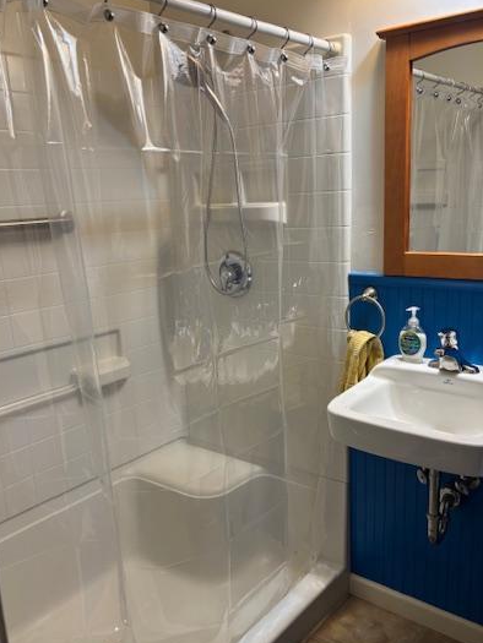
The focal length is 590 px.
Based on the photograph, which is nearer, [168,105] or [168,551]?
[168,105]

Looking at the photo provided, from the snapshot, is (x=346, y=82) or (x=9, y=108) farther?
(x=346, y=82)

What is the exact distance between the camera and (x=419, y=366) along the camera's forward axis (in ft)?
5.83

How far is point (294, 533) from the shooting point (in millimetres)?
2064

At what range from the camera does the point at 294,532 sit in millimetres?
2064

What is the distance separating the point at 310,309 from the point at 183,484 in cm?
70

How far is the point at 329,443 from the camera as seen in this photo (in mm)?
2064

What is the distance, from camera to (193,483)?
1.75 meters

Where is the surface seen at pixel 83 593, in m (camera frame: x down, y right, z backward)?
(0.66, -0.38, -1.41)

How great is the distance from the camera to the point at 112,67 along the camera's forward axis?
134 cm

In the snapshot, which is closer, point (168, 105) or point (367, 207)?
point (168, 105)

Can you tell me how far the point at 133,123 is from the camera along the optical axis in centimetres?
140

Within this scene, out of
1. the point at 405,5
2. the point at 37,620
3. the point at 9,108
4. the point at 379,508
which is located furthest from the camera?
the point at 379,508

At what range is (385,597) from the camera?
2.09 m

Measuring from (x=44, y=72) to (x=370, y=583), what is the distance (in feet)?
6.36

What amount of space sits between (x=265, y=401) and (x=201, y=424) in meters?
0.24

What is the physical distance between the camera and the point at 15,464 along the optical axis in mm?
1473

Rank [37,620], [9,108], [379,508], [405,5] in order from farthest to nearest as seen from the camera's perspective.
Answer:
[379,508]
[405,5]
[37,620]
[9,108]

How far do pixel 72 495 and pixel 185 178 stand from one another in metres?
0.85

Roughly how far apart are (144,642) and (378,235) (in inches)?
54.9

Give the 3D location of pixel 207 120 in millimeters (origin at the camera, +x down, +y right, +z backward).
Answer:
(-520, -87, -1548)

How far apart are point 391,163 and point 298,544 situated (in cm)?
133

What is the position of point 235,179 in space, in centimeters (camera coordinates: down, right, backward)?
(-39, -1, -165)
